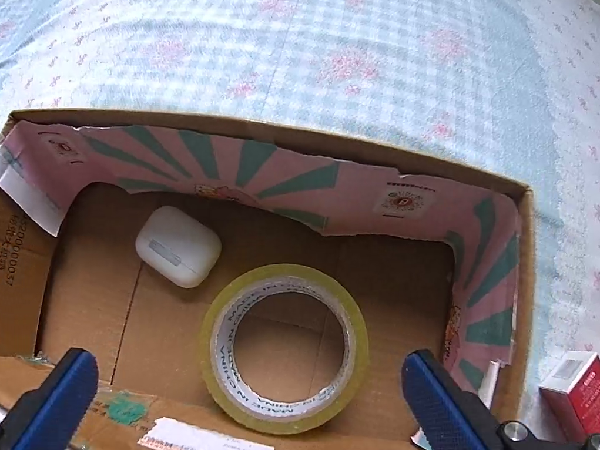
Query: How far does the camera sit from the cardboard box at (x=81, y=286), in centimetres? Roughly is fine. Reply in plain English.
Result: That's 26 centimeters.
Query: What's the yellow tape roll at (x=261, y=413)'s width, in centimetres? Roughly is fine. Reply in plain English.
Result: Somewhere near 9 centimeters.
